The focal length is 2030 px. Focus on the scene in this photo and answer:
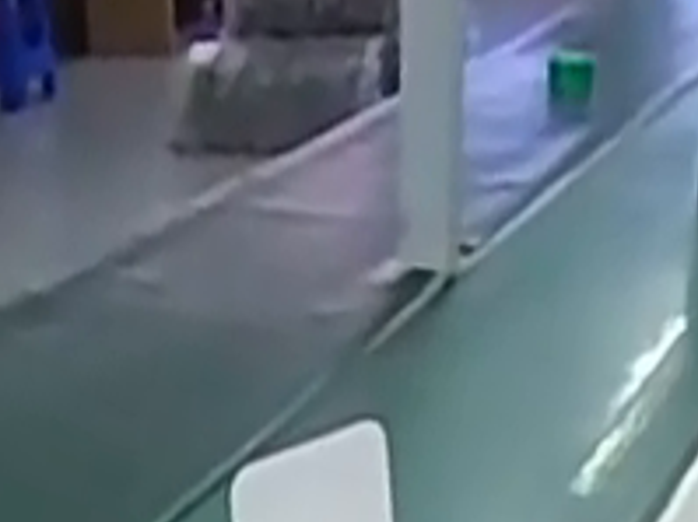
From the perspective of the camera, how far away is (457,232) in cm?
181.7

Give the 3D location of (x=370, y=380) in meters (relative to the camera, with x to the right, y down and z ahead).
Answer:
(0.016, 0.090, 1.539)

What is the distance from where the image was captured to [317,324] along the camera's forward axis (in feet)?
4.906

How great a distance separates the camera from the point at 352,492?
746 millimetres

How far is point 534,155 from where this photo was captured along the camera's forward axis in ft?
6.923

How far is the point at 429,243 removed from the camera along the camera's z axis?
178.6 cm

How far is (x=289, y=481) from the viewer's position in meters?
0.732

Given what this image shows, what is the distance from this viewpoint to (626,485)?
1.657m

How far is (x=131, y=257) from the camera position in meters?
1.566

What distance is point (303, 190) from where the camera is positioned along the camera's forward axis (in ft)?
6.213
